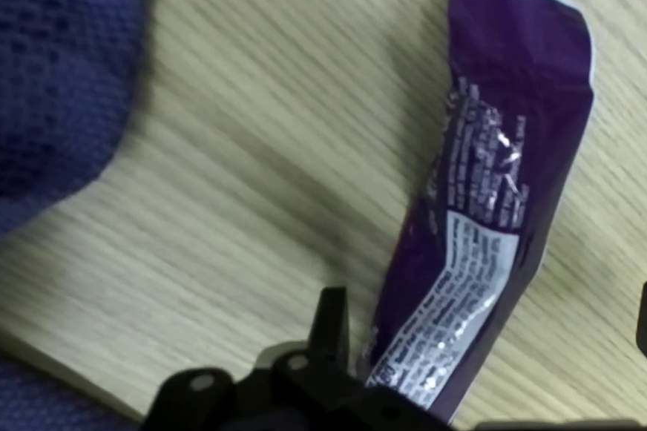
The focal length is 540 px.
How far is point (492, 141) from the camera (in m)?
0.127
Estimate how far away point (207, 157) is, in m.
0.146
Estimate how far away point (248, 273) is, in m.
0.160
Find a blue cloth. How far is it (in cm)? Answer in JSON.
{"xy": [16, 87], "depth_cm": 12.4}
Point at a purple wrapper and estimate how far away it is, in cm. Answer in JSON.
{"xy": [484, 198], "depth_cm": 13.2}
